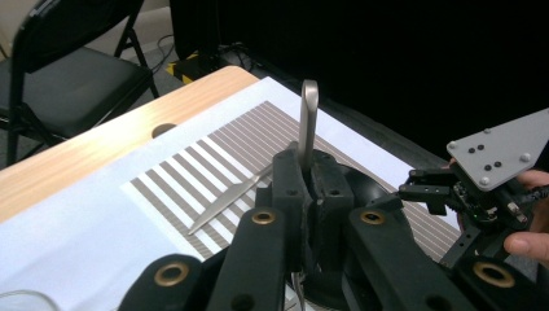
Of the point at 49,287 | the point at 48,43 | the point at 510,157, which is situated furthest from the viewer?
the point at 48,43

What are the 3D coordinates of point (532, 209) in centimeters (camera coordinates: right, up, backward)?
(21.0, -4.4, -22.8)

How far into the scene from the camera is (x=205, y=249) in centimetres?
34.2

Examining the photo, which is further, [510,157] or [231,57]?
[231,57]

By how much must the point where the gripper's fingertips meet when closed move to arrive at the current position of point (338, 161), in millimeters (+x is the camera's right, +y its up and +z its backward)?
(99, -2, -366)

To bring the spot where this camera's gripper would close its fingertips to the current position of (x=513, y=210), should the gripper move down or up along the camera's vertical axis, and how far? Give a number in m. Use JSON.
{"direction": "down", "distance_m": 0.035}

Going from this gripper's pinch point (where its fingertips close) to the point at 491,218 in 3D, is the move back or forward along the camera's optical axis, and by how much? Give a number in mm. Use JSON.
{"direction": "forward", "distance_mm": 127}

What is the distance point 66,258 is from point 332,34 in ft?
4.473

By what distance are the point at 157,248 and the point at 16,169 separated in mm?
242

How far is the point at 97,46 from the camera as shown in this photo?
1532 millimetres

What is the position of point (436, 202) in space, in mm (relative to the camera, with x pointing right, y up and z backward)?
(169, -49, -291)

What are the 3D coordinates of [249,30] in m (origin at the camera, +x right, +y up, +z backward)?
(-0.156, 0.755, -1.692)

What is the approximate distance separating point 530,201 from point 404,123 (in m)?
1.272

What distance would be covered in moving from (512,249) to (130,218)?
388mm

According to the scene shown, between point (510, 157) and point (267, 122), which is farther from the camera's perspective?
point (267, 122)

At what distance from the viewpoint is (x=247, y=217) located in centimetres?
7.2

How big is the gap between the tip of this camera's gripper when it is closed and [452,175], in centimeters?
24.5

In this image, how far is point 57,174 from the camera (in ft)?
1.288

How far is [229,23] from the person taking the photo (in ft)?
5.766

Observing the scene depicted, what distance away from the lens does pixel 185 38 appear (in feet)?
4.852

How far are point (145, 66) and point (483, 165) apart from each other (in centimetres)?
102.3

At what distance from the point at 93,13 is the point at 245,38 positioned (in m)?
1.200

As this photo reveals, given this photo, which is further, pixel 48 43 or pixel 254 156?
pixel 48 43

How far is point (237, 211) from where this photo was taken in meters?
0.383

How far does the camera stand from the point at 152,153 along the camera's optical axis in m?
0.420

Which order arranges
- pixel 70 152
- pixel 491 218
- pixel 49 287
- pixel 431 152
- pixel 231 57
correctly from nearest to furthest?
pixel 491 218 → pixel 49 287 → pixel 70 152 → pixel 431 152 → pixel 231 57

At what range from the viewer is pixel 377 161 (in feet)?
1.632
